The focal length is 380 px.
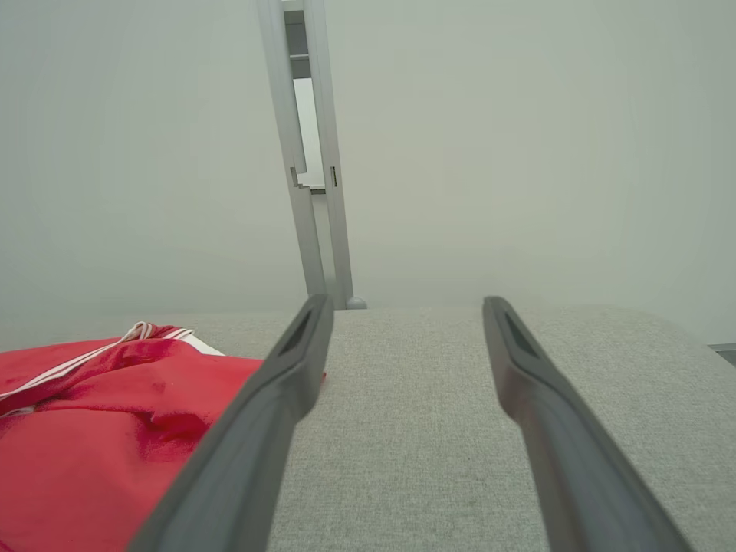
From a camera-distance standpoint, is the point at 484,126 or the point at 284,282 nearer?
the point at 484,126

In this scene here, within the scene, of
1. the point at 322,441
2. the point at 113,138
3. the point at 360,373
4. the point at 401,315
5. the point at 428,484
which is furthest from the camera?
the point at 113,138

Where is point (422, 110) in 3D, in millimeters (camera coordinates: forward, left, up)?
(629, -93, 279)

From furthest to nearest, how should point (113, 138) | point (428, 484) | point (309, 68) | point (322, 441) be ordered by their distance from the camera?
point (113, 138)
point (309, 68)
point (322, 441)
point (428, 484)

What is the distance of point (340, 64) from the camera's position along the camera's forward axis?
0.61 metres

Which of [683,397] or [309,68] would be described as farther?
[309,68]

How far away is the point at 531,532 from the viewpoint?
0.676 feet

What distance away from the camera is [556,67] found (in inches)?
23.22

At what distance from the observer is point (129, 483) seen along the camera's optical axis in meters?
0.20

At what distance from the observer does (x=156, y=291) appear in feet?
2.69

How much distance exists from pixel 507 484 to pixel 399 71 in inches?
23.64

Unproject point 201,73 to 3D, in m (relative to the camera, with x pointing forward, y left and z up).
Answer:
(0.645, 0.280, 0.341)

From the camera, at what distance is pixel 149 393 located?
0.28 metres

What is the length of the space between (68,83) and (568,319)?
0.88 m

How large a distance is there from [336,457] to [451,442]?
0.08 m

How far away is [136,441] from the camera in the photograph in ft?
0.82

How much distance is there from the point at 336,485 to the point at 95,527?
0.13 metres

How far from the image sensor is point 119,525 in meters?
0.20

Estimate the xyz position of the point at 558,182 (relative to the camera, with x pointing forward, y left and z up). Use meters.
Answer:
(0.663, -0.347, 0.169)

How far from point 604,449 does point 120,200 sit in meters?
0.87

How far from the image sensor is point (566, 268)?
0.73 m

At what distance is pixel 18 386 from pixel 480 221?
653mm

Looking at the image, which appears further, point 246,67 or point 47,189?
point 47,189
